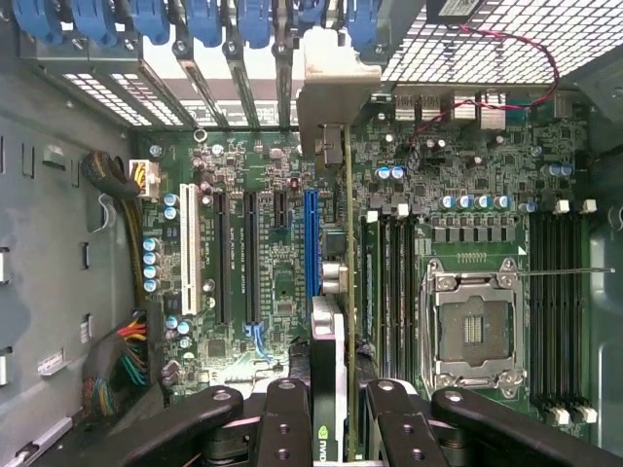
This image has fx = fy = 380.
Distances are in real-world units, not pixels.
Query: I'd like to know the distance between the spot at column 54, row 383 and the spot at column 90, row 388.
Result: 2.2 centimetres
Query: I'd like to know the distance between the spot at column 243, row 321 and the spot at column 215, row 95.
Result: 14.8 centimetres
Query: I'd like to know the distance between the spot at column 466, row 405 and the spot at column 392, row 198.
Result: 18.8 centimetres
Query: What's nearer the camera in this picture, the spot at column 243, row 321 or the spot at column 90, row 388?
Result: The spot at column 90, row 388
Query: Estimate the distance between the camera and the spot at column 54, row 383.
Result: 17.3 centimetres
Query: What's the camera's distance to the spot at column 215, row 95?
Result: 20.2 centimetres
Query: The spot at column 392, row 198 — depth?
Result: 26.8 centimetres
